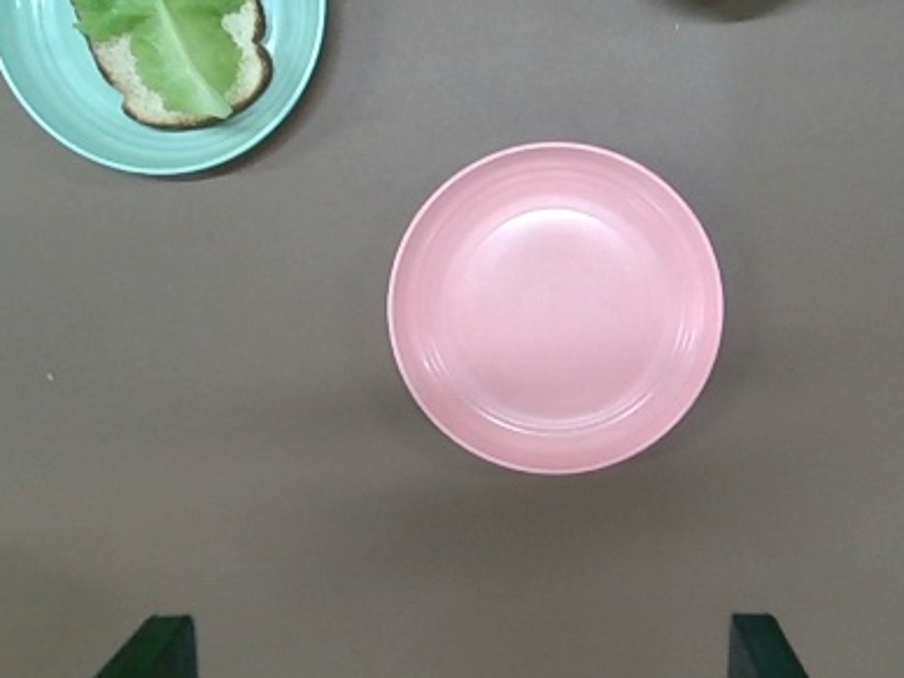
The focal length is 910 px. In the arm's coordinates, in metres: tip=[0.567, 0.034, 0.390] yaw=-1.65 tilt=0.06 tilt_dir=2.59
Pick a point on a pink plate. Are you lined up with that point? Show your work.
Pink plate: at (553, 308)
Going straight down, the gripper lands at: (523, 304)
Offset right in the picture ≈ 0.017 m
Offset up in the picture ≈ -0.003 m
Picture right, in the arm's axes = (cos(yaw), sin(yaw)) = (cos(-1.65), sin(-1.65)) = (-0.079, -0.997)
Picture up, in the arm's axes = (-sin(yaw), cos(yaw)) = (0.997, -0.079)
Move = offset right * picture right + offset up * picture up = 0.017 * (-0.079, -0.997) + (-0.003) * (0.997, -0.079) = (-0.004, -0.017) m
Goal = tip + move = (0.567, 0.034) + (-0.004, -0.017) = (0.563, 0.017) m
Distance to move = sqrt((-0.004)^2 + (-0.017)^2) = 0.017 m
Lined up (within 0.02 m)? 0.017 < 0.02, so yes
